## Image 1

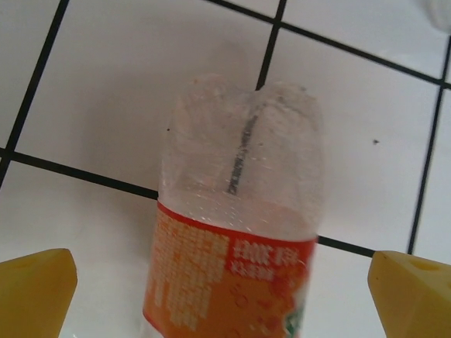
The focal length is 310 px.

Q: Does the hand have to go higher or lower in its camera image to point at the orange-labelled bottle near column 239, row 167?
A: Up.
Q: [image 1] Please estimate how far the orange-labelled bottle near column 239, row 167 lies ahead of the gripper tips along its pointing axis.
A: 2.3 cm.
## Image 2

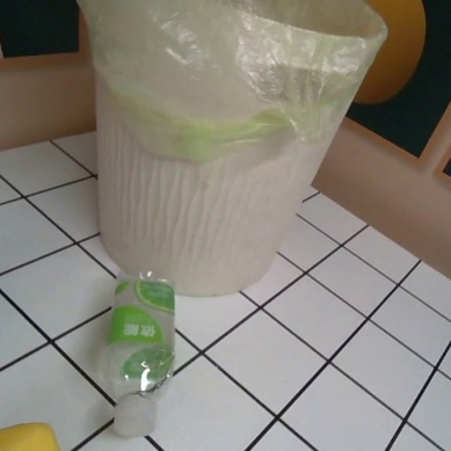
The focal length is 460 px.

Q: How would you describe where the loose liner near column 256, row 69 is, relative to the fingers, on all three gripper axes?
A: 1.8 cm left / 6.2 cm up / 29.1 cm forward.
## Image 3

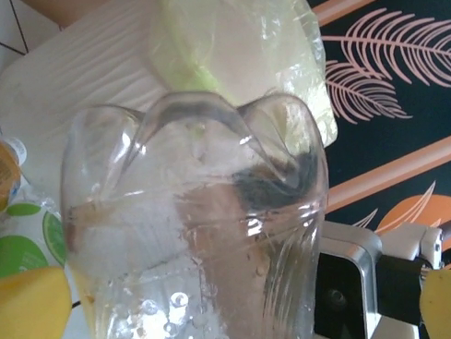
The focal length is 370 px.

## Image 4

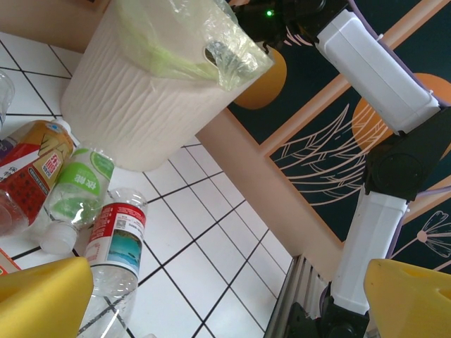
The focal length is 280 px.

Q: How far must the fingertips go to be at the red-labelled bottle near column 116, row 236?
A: 25.7 cm.
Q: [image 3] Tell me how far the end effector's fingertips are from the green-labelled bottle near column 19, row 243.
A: 22.3 cm.
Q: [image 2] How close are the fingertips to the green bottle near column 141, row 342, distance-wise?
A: 31.6 cm.
